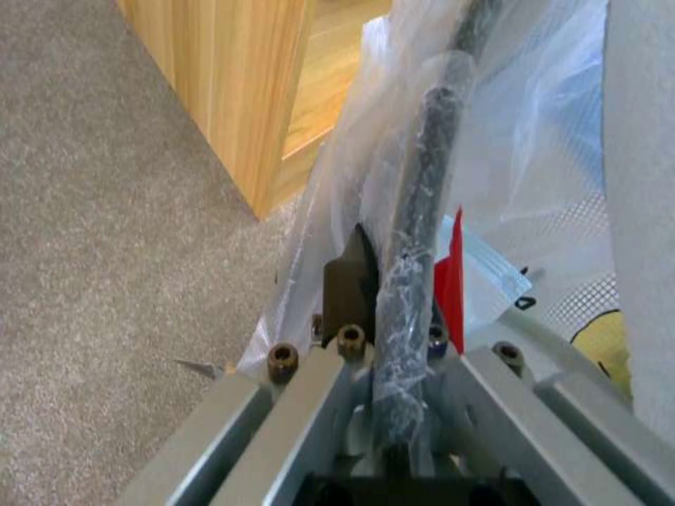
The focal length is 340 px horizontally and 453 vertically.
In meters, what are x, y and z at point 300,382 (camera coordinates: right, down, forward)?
(-0.009, 0.023, 0.084)

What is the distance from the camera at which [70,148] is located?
0.435 metres

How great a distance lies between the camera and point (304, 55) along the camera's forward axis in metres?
0.339

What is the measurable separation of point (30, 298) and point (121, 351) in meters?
0.101

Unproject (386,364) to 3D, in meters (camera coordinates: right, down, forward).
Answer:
(0.013, 0.021, 0.090)

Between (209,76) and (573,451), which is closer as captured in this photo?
(573,451)

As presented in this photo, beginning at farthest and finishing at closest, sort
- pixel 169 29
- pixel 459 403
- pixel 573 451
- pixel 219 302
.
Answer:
pixel 169 29
pixel 219 302
pixel 459 403
pixel 573 451

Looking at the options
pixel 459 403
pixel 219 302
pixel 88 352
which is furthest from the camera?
pixel 219 302

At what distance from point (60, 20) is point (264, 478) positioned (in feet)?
2.182

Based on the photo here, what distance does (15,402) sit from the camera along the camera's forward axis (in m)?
0.321

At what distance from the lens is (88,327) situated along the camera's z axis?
365mm

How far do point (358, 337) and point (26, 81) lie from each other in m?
0.578

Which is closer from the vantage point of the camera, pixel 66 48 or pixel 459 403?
pixel 459 403

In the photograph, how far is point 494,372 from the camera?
8.4 centimetres

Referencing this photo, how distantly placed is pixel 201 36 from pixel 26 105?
238mm

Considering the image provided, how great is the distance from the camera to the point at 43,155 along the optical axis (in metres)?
0.420

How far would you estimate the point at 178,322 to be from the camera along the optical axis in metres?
0.400

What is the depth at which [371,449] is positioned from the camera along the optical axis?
0.092 meters

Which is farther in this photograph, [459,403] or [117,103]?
[117,103]

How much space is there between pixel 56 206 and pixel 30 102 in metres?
0.132

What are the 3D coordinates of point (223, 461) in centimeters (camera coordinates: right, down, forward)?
(-2.3, 3.2, 7.0)

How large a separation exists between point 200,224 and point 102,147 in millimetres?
150

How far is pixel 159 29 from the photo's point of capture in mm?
494
